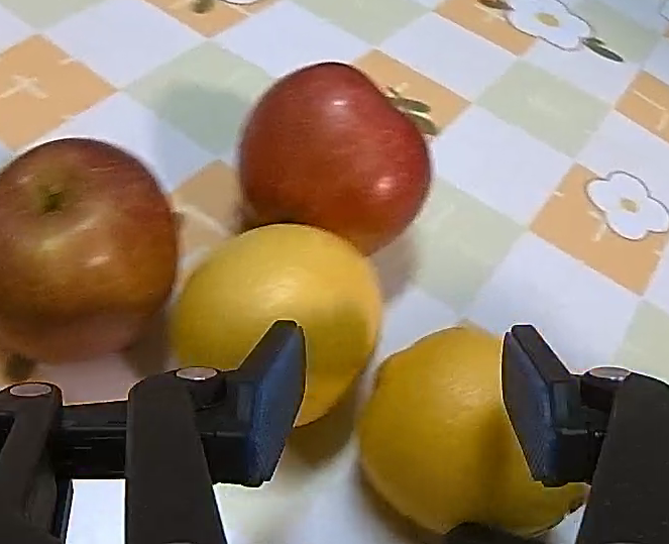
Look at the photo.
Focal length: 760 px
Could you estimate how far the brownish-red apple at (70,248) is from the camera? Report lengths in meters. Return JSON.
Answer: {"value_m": 0.187}
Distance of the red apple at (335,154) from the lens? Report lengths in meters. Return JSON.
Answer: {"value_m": 0.231}
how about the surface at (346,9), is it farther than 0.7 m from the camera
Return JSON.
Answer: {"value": false}
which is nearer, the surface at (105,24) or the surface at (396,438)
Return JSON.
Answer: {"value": "surface at (396,438)"}
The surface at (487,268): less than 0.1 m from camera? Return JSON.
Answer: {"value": false}
